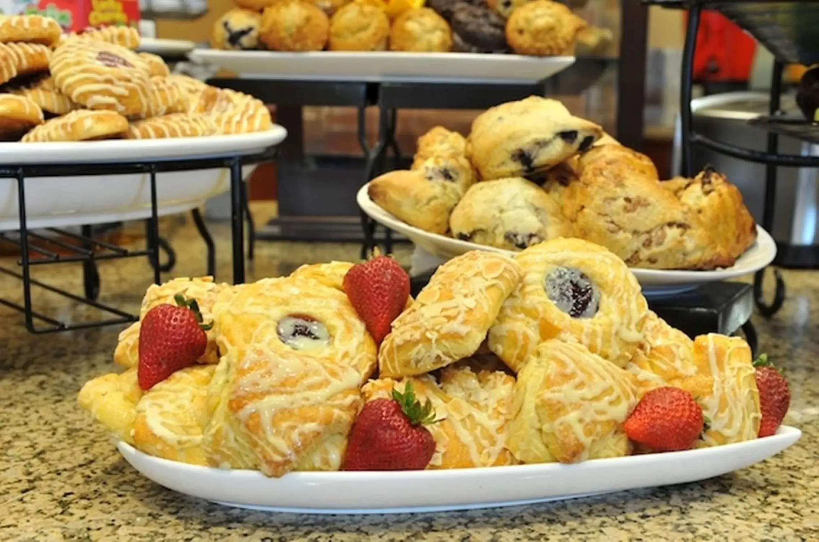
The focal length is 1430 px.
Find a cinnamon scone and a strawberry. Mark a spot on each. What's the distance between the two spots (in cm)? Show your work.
Cinnamon scone: at (638, 214), depth ≈ 92.9 cm
Strawberry: at (170, 340), depth ≈ 73.7 cm
Gap in the image plane ≈ 28.2 cm
Depth gap = 92.9 − 73.7 = 19.2 cm
Total distance = √(gap in the image plane² + depth gap²) = √(28.2² + 19.2²) = 34.1 cm
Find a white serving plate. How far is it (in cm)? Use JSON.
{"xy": [451, 480], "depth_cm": 69.3}
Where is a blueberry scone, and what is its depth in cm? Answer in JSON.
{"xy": [527, 139], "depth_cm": 95.8}
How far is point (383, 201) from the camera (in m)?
1.02
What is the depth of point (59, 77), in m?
0.94
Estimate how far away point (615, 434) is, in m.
0.71
